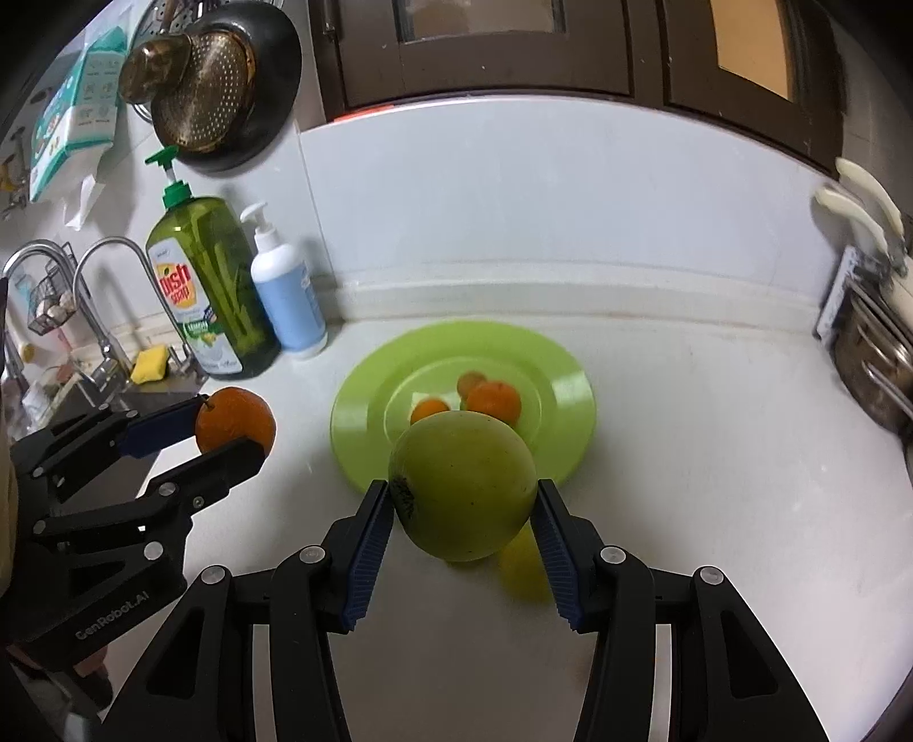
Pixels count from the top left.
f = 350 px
**Does the green apple measure under 9 centimeters across? True or false?**
True.

**With respect to the plate seen at (366, 400), what is the relative position of the green apple seen at (464, 494) along the camera's left/right, up/down and forward/back axes? (in cm)**
right 8.6 / down 2.1 / back 21.4

